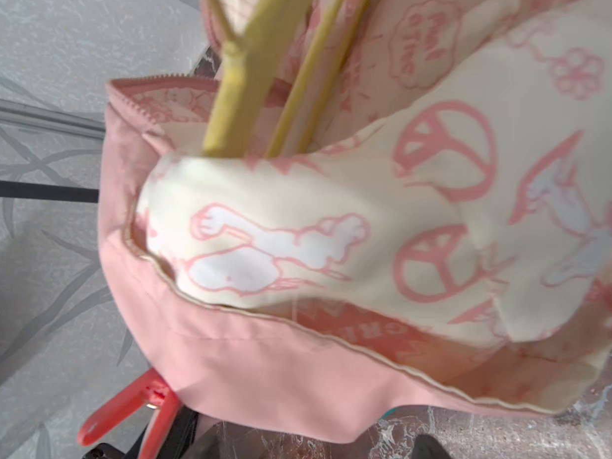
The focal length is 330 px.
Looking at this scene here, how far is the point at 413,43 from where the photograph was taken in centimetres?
17.0

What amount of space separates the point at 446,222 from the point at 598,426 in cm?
26.5

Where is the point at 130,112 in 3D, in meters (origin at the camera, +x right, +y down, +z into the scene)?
(-0.077, -0.047, 0.152)

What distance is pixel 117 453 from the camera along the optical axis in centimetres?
21.4

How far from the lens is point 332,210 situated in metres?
0.092

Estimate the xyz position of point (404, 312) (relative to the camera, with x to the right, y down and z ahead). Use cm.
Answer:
(3.3, 2.6, 11.0)

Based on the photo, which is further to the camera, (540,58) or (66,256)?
(66,256)

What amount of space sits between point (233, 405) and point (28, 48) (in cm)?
76.0

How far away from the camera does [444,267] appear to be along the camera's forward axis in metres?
0.100

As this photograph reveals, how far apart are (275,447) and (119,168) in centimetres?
48.9

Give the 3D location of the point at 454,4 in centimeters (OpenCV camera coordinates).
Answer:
(6.8, -9.5, 16.0)

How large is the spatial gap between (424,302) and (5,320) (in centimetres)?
79.5

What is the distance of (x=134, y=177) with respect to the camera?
0.139 metres

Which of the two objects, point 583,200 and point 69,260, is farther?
point 69,260

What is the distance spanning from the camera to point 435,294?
0.105 meters

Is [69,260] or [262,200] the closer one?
[262,200]

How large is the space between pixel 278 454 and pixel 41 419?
46.0 cm

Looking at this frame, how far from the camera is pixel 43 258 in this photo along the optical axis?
688 mm

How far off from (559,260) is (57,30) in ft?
2.551

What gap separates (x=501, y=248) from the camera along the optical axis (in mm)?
99

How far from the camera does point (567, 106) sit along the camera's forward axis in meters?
0.100

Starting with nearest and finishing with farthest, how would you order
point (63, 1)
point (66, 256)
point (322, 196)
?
point (322, 196)
point (63, 1)
point (66, 256)

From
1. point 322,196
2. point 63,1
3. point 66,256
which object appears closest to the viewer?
point 322,196
